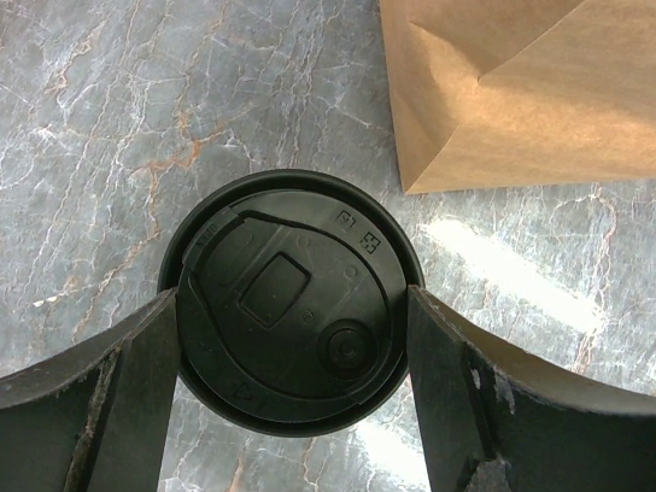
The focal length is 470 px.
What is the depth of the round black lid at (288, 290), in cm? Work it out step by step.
True size ≈ 8.4 cm
Edges: (264, 432), (309, 171)
Size in pixels = √((309 − 264)² + (432 − 171)²) = 265 px
Depth = focal length × true size ÷ size in pixels = 470 × 8.4 ÷ 265 = 14.9 cm
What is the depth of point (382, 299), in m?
0.146
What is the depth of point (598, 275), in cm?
25.2
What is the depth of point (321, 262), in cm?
14.5
